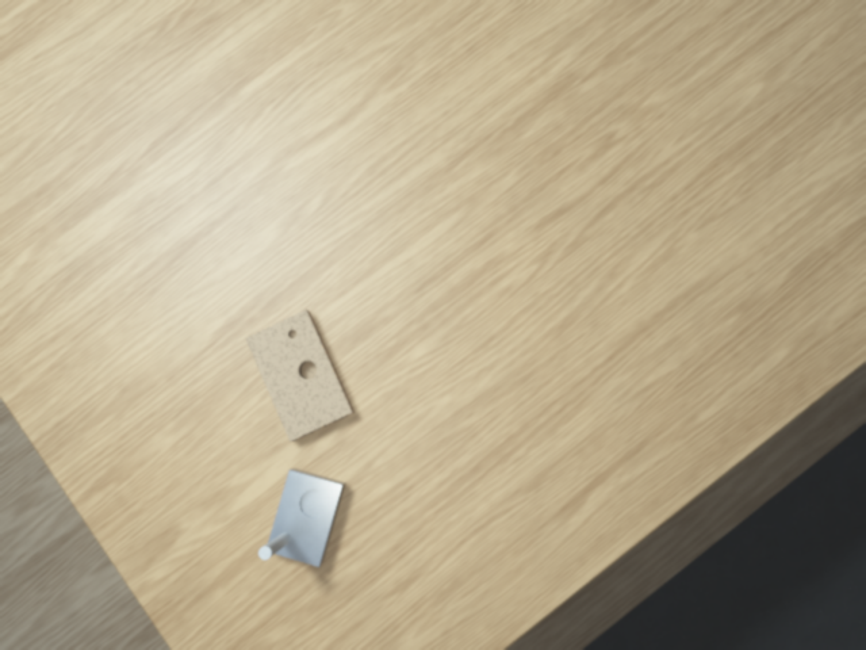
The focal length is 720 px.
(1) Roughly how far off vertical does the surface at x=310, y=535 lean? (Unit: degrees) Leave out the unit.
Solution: 90
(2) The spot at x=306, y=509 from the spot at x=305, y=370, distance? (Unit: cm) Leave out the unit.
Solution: 12.1
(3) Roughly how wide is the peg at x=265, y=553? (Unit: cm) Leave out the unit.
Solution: 1.0
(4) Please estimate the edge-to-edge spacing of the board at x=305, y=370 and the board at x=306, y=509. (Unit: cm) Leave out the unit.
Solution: 2.3
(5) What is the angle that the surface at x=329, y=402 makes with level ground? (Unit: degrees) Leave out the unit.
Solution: 0
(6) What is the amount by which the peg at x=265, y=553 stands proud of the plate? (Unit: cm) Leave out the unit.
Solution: 6.5
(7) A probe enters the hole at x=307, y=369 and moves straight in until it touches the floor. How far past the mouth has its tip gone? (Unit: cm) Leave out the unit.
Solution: 1.3
